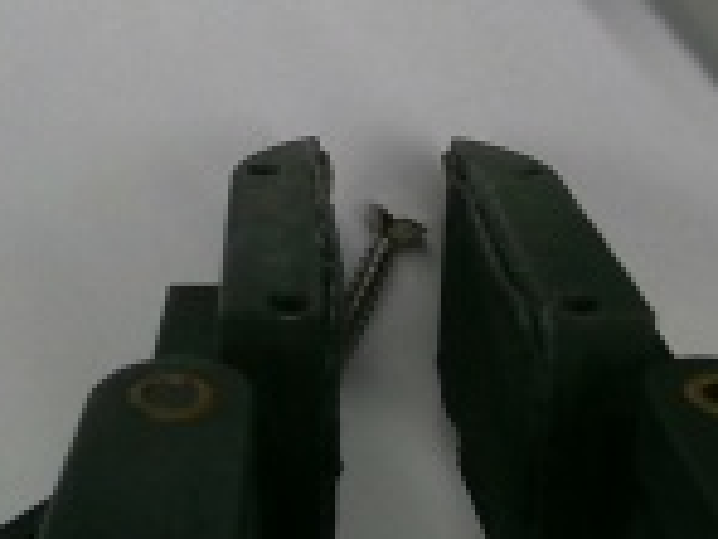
Pick the nearer of the point at (560, 322) and the point at (293, 118). Tell me briefly. -> Going with the point at (560, 322).
Pick the nearer of the point at (322, 371) and the screw seen at (371, 274). Tell me briefly. -> Going with the point at (322, 371).
how far is the point at (60, 31) from the point at (293, 118) in real life
Round it. Tell me briefly. -> Just about 1 in.
Find the distance between the point at (705, 12) and the point at (312, 138). Round it. Tell me briefly. -> About 2 in apart.
If I'm looking through this camera, how far away is the point at (133, 206)? Round it. Answer in a sentence. -> Its depth is about 4 in.
